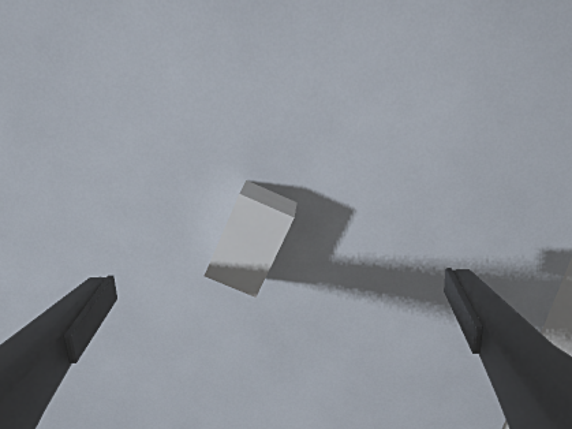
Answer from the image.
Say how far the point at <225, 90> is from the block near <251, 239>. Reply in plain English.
The distance from the point at <225, 90> to the block near <251, 239> is 46 millimetres.

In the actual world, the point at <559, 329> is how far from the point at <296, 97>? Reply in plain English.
The point at <296, 97> lies at a distance from the point at <559, 329> of about 122 millimetres.

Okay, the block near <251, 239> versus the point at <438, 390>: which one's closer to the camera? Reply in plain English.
Of the block near <251, 239> and the point at <438, 390>, the camera is closer to the block near <251, 239>.

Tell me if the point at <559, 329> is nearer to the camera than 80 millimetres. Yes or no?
No

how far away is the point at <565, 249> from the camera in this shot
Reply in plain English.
From where the picture was taken, the point at <565, 249> is about 178 millimetres away.

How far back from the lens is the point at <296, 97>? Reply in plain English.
The estimated depth of the point at <296, 97> from the camera is 167 millimetres.

